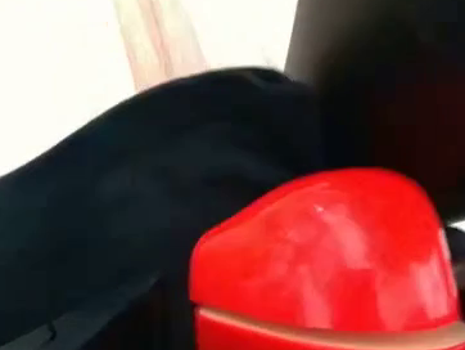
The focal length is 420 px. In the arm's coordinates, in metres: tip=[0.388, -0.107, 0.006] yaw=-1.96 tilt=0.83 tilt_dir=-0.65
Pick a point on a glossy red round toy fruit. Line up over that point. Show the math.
Glossy red round toy fruit: pixel (326, 318)
Going straight down, the gripper lands at: (309, 286)
Gap right in the picture ≈ -0.007 m, ignoring height (the point only appears right of the landing spot because of the viewpoint)
Gap up in the picture ≈ -0.014 m
Picture right, in the arm's axes = (cos(yaw), sin(yaw)) = (cos(-1.96), sin(-1.96)) = (-0.379, -0.925)
Picture up, in the arm's axes = (-sin(yaw), cos(yaw)) = (0.925, -0.379)
Move = gap right × picture right + gap up × picture up = -0.007 × (-0.379, -0.925) + (-0.014) × (0.925, -0.379) = (-0.010, 0.012) m
Target = tip + move = (0.388, -0.107) + (-0.010, 0.012) = (0.378, -0.095) m
Length of the move = √((-0.010)² + 0.012²) = 0.016 m
Lined up already (within 0.02 m)? 0.016 < 0.02, so yes
